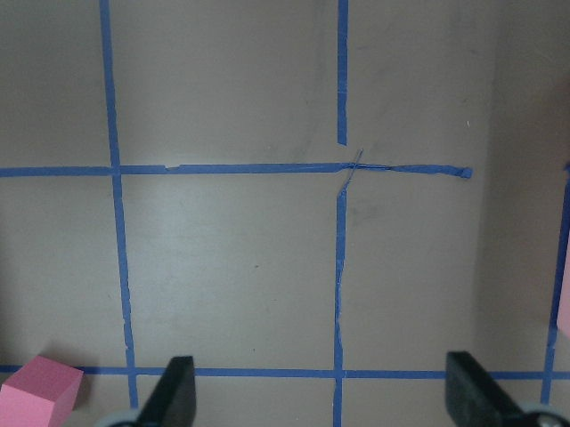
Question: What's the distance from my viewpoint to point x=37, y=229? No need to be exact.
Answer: Around 46 centimetres.

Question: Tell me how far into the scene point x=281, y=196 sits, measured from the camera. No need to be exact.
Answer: Around 44 centimetres.

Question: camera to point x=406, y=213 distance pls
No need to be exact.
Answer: Around 44 centimetres.

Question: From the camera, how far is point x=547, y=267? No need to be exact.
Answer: Around 44 centimetres.

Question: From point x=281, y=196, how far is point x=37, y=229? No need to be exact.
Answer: Around 28 centimetres.

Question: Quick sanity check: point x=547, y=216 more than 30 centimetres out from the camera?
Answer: Yes.

